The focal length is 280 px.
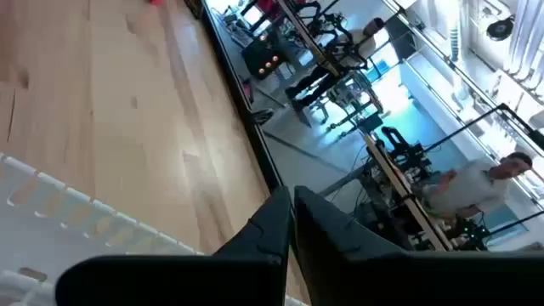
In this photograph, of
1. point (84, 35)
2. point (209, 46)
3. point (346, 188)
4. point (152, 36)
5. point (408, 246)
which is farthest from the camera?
point (346, 188)

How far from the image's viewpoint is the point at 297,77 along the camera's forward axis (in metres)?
3.531

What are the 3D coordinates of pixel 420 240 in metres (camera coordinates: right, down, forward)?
(1.134, 0.669, 2.090)

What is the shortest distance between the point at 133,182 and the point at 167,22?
1.205 feet

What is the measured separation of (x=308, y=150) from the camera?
319.3 centimetres

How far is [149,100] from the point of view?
0.328 metres

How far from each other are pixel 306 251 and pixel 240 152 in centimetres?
35.3

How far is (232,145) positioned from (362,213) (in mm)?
2081

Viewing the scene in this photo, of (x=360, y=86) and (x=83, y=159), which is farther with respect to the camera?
(x=360, y=86)

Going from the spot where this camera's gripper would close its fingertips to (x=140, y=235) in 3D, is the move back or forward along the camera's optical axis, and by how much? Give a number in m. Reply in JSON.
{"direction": "forward", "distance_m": 0.094}

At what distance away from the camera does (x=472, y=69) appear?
3.326 metres

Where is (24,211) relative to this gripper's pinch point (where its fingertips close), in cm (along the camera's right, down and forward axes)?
(-16.1, 1.7, 5.6)

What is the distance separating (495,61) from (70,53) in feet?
13.610

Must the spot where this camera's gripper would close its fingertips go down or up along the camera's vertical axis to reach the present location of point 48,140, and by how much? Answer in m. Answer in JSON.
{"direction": "up", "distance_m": 0.028}

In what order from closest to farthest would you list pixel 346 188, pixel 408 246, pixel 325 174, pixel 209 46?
1. pixel 209 46
2. pixel 408 246
3. pixel 346 188
4. pixel 325 174

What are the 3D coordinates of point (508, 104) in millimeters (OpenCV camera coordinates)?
(2681, -548, 3085)

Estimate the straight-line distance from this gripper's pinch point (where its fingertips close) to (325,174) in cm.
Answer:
326.6

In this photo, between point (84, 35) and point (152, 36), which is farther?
point (152, 36)

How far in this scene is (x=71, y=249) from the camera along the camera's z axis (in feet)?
0.575

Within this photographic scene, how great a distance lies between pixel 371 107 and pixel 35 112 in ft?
11.938

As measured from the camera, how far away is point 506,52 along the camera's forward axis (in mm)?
3007

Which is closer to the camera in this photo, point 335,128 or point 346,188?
point 346,188

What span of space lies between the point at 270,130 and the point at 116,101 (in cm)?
245.5

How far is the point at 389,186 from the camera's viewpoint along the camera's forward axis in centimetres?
234.0

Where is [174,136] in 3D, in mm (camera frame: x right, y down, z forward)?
(-116, -20, 327)

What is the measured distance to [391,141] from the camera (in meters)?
2.637

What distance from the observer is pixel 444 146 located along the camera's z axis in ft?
10.145
